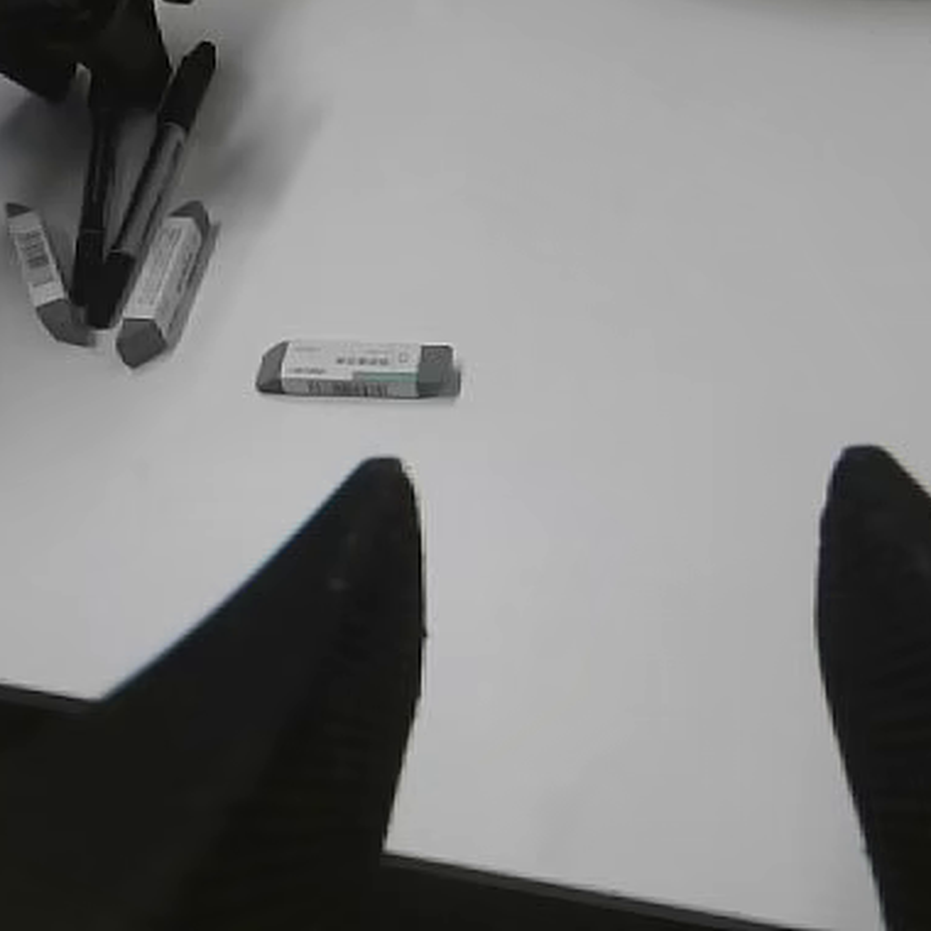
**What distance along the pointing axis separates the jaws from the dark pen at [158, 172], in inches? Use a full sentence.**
In the pointing direction, the distance still to close between the jaws and the dark pen at [158, 172] is 12.4 inches.

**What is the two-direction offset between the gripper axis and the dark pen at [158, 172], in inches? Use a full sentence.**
In the gripper frame, pointing the fingers straight at the dark pen at [158, 172] calls for a shift of 6.4 inches left and 2.5 inches down.

